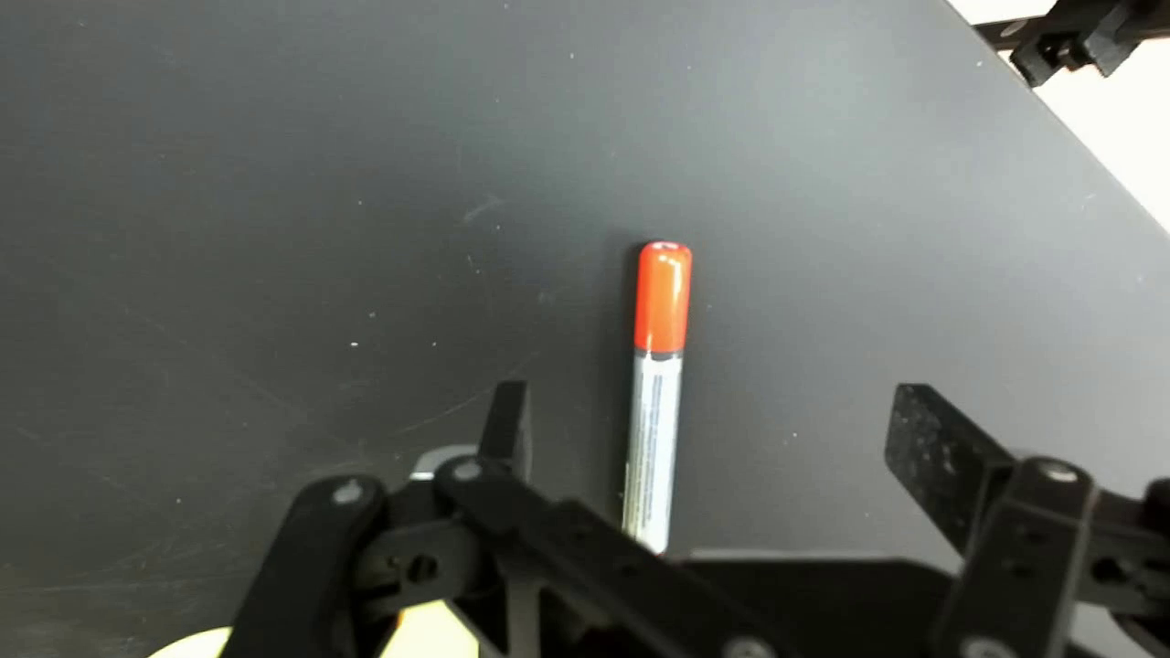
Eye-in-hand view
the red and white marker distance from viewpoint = 233 mm
